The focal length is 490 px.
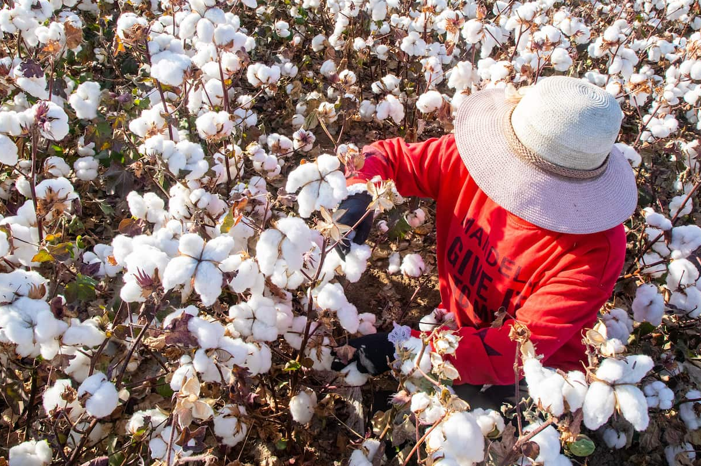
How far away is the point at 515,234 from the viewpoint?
173 centimetres

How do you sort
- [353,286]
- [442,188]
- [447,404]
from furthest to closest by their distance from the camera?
1. [353,286]
2. [442,188]
3. [447,404]

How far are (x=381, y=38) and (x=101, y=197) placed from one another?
7.07 feet

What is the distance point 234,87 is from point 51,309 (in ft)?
7.87

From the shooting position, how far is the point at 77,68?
3025 millimetres

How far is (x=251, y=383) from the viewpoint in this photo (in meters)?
1.45

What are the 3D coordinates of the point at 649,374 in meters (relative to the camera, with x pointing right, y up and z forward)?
(1.24, -0.58, 2.02)

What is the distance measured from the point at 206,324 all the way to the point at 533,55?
2.59 m

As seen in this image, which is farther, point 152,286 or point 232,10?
point 232,10

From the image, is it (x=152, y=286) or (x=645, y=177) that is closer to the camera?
(x=152, y=286)

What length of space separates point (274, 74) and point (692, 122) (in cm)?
309

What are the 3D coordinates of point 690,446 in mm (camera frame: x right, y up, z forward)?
(1411, -885, 2020)

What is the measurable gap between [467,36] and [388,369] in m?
1.76

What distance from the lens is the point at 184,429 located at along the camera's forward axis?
1.14 metres

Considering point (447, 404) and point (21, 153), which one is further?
point (21, 153)

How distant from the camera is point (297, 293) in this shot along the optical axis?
6.43 ft

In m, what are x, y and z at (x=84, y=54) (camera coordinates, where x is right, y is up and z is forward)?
(-1.58, 1.06, 2.90)

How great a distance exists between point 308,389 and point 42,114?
4.13ft

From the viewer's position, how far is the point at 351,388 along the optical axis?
2037 millimetres

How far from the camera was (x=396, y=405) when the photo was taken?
1442 millimetres

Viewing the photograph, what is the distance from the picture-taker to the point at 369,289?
2596mm

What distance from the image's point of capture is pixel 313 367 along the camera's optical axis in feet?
5.70

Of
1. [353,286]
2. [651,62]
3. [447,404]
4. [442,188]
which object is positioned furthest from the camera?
[651,62]
